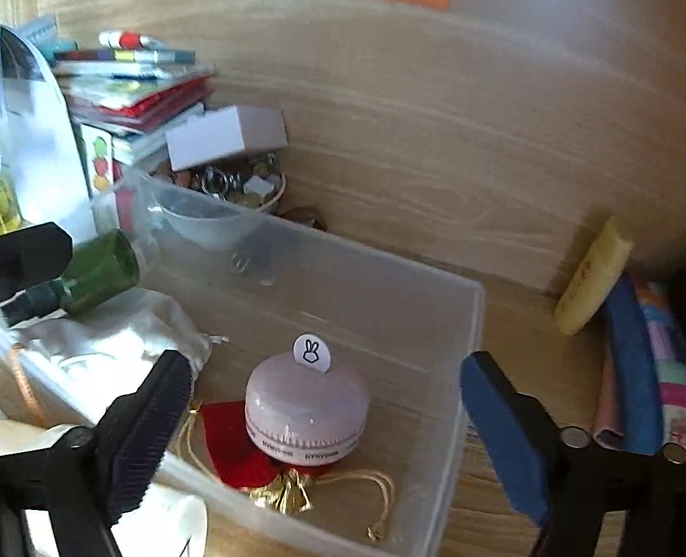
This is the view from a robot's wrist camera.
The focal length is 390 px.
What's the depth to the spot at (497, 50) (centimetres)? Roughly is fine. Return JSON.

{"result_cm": 23}

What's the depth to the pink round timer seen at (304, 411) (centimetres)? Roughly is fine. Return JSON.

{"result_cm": 17}

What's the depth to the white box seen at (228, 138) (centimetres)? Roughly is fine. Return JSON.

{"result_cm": 26}

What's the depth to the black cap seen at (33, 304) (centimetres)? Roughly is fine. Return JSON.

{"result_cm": 17}

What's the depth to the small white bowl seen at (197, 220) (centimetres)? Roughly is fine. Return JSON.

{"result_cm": 27}

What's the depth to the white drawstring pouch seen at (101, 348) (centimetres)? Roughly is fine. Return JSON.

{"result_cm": 16}

